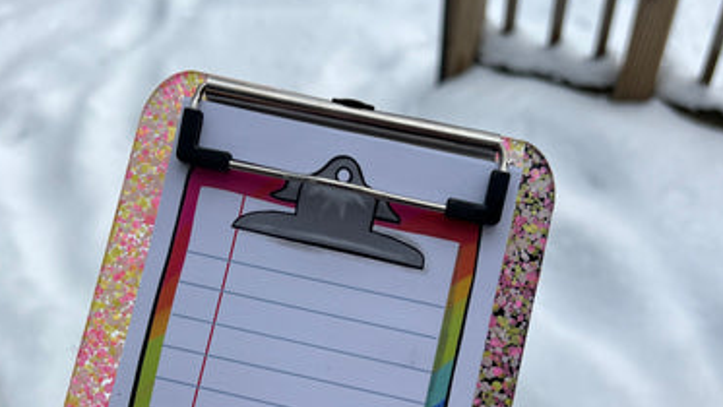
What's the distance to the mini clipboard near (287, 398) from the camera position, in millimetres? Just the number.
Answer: 332
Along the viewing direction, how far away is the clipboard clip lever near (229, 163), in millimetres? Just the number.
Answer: 333
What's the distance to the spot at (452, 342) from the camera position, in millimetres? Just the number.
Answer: 330
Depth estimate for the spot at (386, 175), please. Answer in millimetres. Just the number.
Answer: 330
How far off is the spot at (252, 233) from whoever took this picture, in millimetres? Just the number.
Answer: 336
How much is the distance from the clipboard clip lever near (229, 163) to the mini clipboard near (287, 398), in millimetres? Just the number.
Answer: 74
